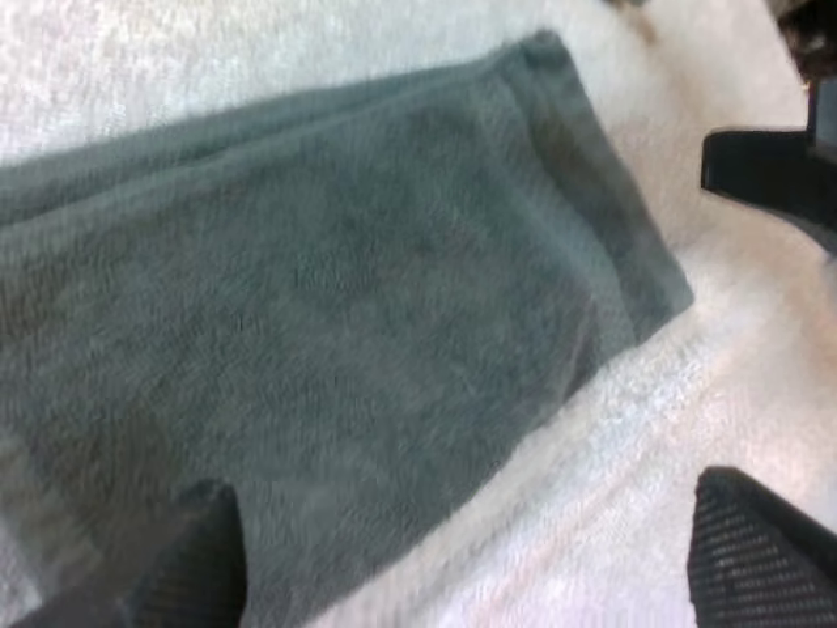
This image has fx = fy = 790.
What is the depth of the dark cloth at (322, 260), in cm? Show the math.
Real size ≈ 15.5 cm
Edges: (281, 99), (398, 557)
Apparent size = √((398 - 281)² + (557 - 99)²) = 473 px
Depth = focal length · real size / apparent size = 790 · 15.5 / 473 = 25.9 cm
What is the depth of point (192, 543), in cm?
8.5
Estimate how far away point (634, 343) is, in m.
0.358
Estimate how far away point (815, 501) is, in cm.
42.2
